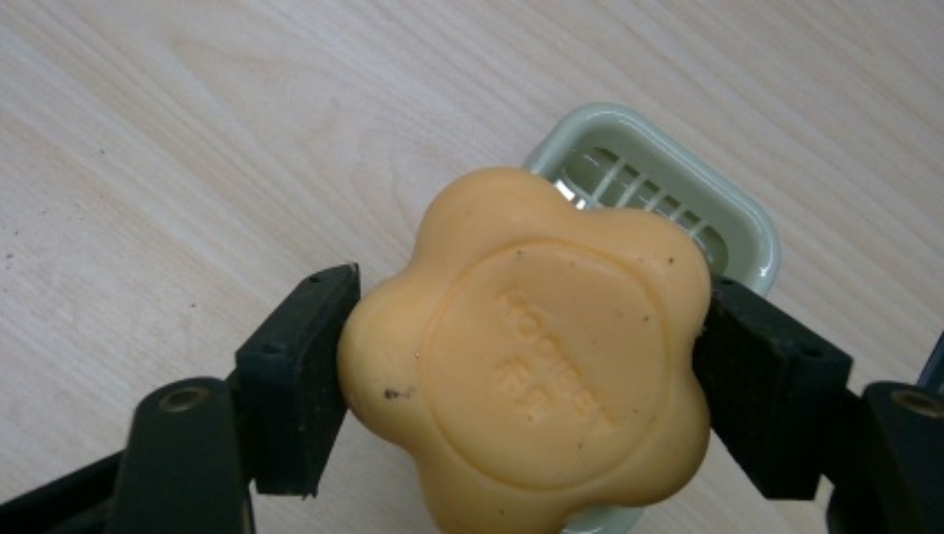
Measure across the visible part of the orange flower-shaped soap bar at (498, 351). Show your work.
Physical size ≈ 5.6 cm
Edge pixels: (339, 351), (689, 351)
Apparent size = 689 - 339 = 350 px
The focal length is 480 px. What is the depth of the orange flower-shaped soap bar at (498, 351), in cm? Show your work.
Depth = focal length · physical size / apparent size = 480 · 5.6 / 350 = 7.7 cm
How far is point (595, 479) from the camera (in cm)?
7.3
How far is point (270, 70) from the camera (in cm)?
17.5
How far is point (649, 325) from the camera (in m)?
0.07
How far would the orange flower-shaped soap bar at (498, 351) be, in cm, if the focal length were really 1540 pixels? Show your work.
Depth = focal length · physical size / apparent size = 1540 · 5.6 / 350 = 24.6 cm
